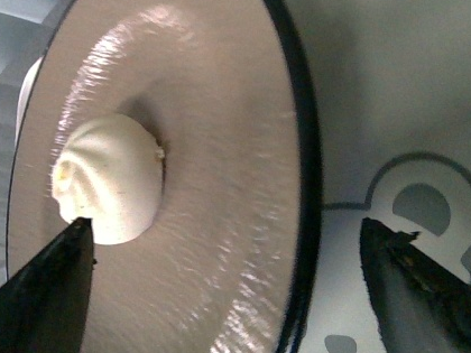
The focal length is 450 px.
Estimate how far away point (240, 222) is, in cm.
14.9
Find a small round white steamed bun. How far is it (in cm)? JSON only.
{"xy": [107, 176], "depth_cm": 17.4}
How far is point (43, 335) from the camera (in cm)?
7.2
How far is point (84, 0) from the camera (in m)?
0.225
